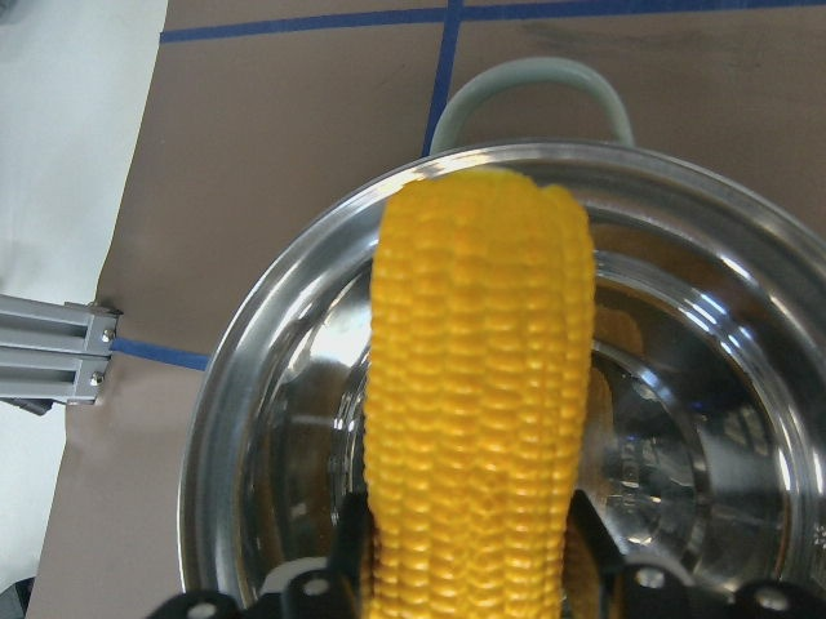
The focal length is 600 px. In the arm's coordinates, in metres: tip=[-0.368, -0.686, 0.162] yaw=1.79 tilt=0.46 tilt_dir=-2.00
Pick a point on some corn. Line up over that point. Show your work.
Corn: pixel (478, 388)
Going straight down, the gripper lands at: (462, 525)
Offset right in the picture ≈ 0.014 m
Offset up in the picture ≈ 0.036 m
Picture right, in the arm's axes = (cos(yaw), sin(yaw)) = (cos(1.79), sin(1.79)) = (-0.217, 0.976)
Picture up, in the arm's axes = (-sin(yaw), cos(yaw)) = (-0.976, -0.217)
Move = offset right × picture right + offset up × picture up = 0.014 × (-0.217, 0.976) + 0.036 × (-0.976, -0.217) = (-0.038, 0.006) m
Target = tip + move = (-0.368, -0.686) + (-0.038, 0.006) = (-0.406, -0.680) m
Distance to move = √((-0.038)² + 0.006²) = 0.038 m
Already lined up (within 0.02 m)? 0.038 ≥ 0.02, so no
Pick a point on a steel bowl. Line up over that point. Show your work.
Steel bowl: pixel (234, 427)
Going straight down, the gripper lands at: (462, 525)
Offset right in the picture ≈ -0.105 m
Offset up in the picture ≈ 0.025 m
Picture right, in the arm's axes = (cos(yaw), sin(yaw)) = (cos(1.79), sin(1.79)) = (-0.217, 0.976)
Picture up, in the arm's axes = (-sin(yaw), cos(yaw)) = (-0.976, -0.217)
Move = offset right × picture right + offset up × picture up = -0.105 × (-0.217, 0.976) + 0.025 × (-0.976, -0.217) = (-0.002, -0.108) m
Target = tip + move = (-0.368, -0.686) + (-0.002, -0.108) = (-0.370, -0.794) m
Distance to move = √((-0.002)² + (-0.108)²) = 0.108 m
Already lined up (within 0.02 m)? 0.108 ≥ 0.02, so no
